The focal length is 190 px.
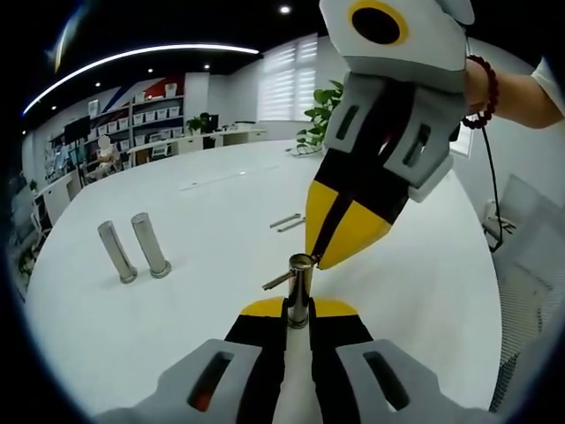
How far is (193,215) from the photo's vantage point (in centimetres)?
26.1

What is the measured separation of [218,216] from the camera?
26.1 cm

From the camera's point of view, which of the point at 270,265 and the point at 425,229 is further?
the point at 425,229

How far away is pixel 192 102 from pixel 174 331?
5.500 m

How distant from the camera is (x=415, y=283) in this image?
0.513ft

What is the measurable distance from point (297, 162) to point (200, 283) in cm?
52.3

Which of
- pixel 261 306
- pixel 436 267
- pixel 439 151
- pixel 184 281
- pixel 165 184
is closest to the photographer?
pixel 439 151

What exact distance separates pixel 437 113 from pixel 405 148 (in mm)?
29

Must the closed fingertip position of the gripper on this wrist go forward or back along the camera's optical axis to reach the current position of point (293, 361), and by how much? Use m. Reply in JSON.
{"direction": "back", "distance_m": 0.020}

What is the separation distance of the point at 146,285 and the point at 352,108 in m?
0.230

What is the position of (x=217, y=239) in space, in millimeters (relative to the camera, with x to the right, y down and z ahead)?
(-94, 29, 212)

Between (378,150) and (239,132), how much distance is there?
3.297 m

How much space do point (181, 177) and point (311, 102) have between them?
2.978 meters

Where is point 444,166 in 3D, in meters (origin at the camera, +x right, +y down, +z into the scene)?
(0.070, -0.023, 0.066)

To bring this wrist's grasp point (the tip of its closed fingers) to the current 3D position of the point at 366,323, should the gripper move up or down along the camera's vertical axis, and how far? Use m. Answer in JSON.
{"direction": "down", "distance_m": 0.027}

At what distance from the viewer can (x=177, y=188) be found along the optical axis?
36.2 centimetres

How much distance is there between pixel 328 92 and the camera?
0.689m

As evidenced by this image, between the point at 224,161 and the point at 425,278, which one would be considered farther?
the point at 224,161

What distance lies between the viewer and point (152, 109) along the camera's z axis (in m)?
3.012

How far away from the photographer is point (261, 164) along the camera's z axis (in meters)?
0.561

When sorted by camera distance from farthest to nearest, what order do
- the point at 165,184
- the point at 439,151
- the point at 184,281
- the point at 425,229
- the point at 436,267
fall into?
the point at 165,184 > the point at 425,229 > the point at 436,267 > the point at 184,281 > the point at 439,151

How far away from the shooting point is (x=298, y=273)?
9.9 cm

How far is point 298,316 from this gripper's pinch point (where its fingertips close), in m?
0.013

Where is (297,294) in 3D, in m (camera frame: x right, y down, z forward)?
(0.001, 0.048, 0.107)

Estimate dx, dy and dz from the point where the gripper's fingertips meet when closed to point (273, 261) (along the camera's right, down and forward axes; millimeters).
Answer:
(-26, -11, 70)

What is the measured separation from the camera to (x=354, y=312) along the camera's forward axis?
8.0 centimetres

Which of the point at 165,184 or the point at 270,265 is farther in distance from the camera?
the point at 165,184
